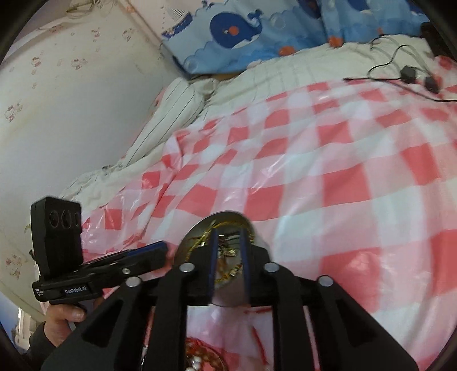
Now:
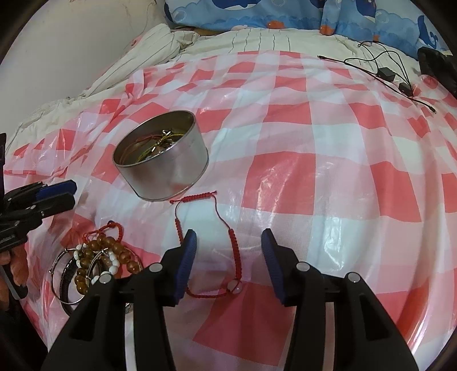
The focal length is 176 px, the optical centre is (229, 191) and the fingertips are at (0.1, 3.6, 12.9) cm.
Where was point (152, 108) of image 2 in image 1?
[199, 192]
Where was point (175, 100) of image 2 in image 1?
[220, 177]
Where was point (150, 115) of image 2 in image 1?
[199, 204]
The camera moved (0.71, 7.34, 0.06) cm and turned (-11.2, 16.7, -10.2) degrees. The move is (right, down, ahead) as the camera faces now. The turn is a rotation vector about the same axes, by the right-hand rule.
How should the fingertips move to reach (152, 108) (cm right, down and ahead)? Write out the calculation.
In image 1: (199, 192)
Lens distortion: too large to triangulate
Estimated depth ≈ 25.5 cm
Right of the camera ≈ -13.1 cm
Down from the camera ≈ -14.1 cm
Offset = (right, down, depth) − fingertips = (-13.1, -14.1, 25.5) − (0.1, 3.6, 12.9) = (-13.2, -17.7, 12.6) cm
Would the fingertips close on that exact spot? no
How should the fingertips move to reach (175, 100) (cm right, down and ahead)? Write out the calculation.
In image 1: (220, 177)
Lens distortion: too large to triangulate
Estimated depth ≈ 27.5 cm
Right of the camera ≈ -9.8 cm
Down from the camera ≈ -16.5 cm
Offset = (right, down, depth) − fingertips = (-9.8, -16.5, 27.5) − (0.1, 3.6, 12.9) = (-9.9, -20.1, 14.6) cm
Would the fingertips close on that exact spot? no
